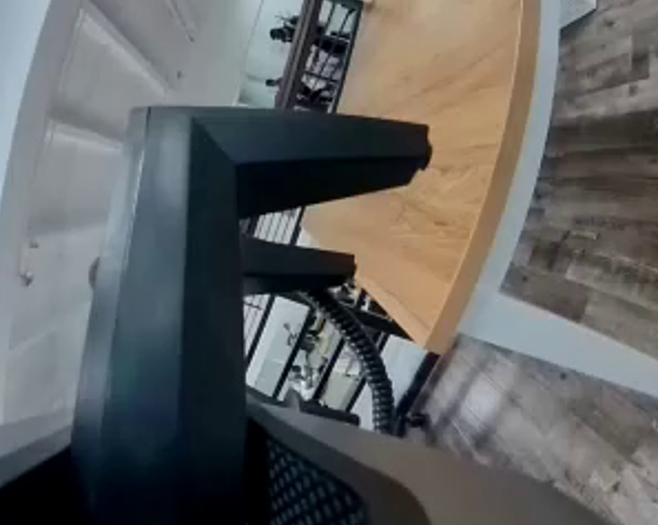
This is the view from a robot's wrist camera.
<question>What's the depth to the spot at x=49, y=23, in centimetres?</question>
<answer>Around 107.6 centimetres.</answer>
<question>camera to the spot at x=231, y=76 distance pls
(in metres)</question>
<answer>Depth: 6.576 metres.</answer>
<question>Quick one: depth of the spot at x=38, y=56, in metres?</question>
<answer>The spot at x=38, y=56 sits about 1.092 metres away.</answer>
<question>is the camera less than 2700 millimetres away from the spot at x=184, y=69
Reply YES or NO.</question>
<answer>NO</answer>
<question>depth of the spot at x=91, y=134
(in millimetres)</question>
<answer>Roughly 3686 millimetres.</answer>
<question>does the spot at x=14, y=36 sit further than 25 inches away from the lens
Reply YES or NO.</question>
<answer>YES</answer>
